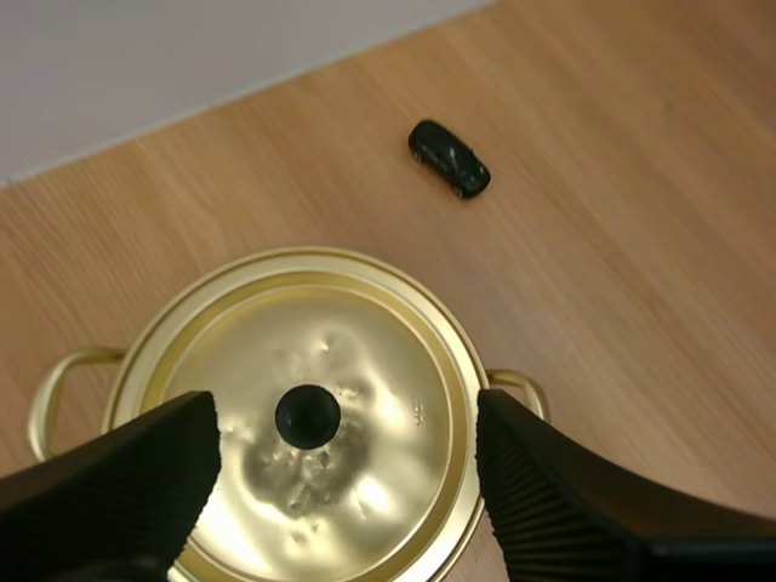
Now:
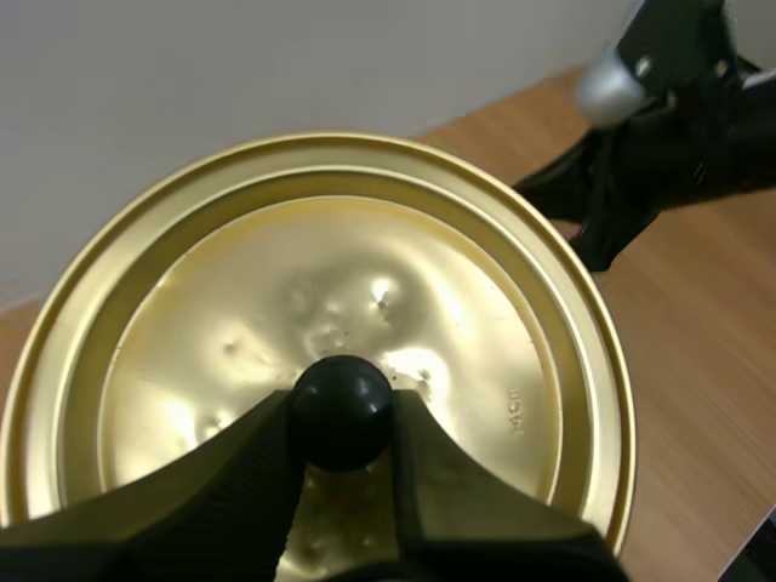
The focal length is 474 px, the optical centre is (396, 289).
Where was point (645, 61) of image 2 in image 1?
out of view
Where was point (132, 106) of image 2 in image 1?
out of view
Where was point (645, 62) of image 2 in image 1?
out of view
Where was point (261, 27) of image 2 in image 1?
out of view
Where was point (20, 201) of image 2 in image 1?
out of view
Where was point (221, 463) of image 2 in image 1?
on the gripper
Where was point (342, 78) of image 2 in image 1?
out of view
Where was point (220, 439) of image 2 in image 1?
on the gripper
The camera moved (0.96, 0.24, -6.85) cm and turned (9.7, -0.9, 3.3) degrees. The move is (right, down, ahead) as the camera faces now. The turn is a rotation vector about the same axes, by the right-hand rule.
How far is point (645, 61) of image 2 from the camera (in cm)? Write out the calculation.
In image 1: out of view, so can't triangulate
Estimated depth: about 19.3 cm
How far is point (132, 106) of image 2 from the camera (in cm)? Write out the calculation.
In image 1: out of view, so can't triangulate
Estimated depth: about 29.5 cm
